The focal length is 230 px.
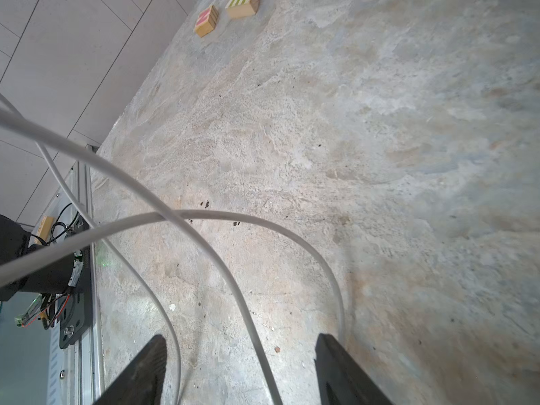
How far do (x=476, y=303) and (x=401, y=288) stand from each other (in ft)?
0.10

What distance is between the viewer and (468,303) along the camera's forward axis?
121 millimetres

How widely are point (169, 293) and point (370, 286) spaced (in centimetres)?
18.5

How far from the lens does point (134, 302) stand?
0.24 meters

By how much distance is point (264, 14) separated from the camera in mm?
291

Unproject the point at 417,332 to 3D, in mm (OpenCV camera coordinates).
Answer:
(75, 63, 125)

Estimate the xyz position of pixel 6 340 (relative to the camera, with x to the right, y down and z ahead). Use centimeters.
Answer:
(-56.9, 27.6, 40.0)

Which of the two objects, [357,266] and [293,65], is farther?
[293,65]

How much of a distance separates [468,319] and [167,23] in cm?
59.6

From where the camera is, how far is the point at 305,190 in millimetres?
184

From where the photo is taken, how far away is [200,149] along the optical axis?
0.27m

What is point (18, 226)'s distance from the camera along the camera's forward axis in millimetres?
258

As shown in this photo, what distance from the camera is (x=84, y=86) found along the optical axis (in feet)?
1.43

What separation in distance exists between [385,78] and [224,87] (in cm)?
18.1

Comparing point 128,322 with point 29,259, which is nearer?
point 29,259

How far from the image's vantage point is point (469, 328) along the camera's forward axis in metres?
0.12

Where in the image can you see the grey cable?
(170, 216)

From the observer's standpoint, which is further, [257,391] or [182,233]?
[182,233]
